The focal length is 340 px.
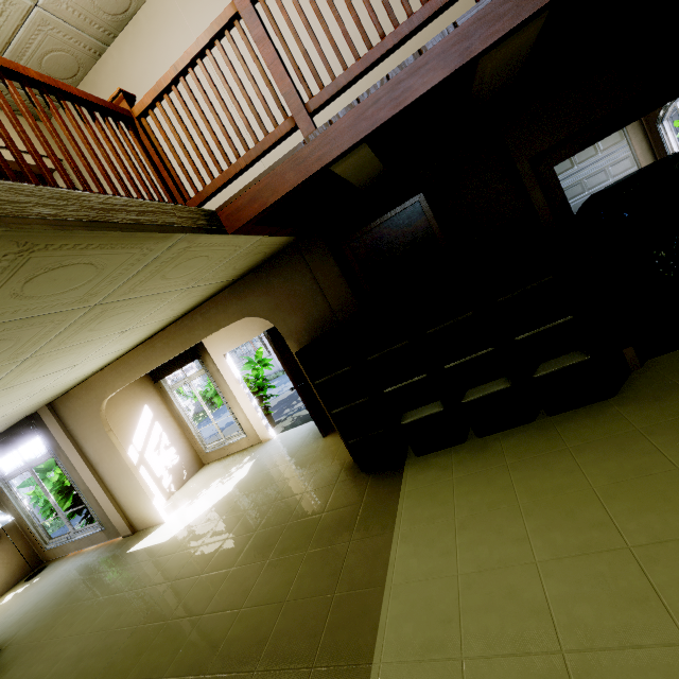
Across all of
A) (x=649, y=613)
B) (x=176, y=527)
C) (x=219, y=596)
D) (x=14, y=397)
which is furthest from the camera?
(x=176, y=527)

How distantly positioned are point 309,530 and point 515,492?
2.10 metres

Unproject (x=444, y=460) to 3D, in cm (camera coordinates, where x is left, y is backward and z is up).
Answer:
(-109, -353, -126)

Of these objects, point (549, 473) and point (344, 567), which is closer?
point (549, 473)

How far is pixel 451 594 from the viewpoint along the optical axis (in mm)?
2180

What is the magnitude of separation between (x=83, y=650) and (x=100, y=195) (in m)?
4.78

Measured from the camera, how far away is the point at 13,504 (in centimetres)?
720

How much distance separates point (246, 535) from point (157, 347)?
2.85 metres

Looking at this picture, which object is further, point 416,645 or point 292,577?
point 292,577

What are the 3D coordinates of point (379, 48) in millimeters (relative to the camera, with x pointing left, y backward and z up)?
(-231, -1968, 1688)

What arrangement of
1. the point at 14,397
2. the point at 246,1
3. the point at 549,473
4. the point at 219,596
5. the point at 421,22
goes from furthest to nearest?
the point at 14,397
the point at 219,596
the point at 549,473
the point at 246,1
the point at 421,22

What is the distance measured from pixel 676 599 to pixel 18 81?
167 inches

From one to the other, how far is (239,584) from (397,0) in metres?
5.71

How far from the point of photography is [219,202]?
13.4 feet

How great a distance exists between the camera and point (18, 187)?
4.38ft

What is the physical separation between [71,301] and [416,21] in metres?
2.66

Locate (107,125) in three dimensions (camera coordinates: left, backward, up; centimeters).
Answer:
(155, -227, 143)

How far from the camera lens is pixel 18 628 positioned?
4.98 meters

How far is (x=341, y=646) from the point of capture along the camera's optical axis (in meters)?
2.23

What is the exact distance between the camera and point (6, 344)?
7.59 feet

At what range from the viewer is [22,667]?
394cm

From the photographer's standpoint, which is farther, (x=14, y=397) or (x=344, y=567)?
(x=14, y=397)

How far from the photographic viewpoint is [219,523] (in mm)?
4848
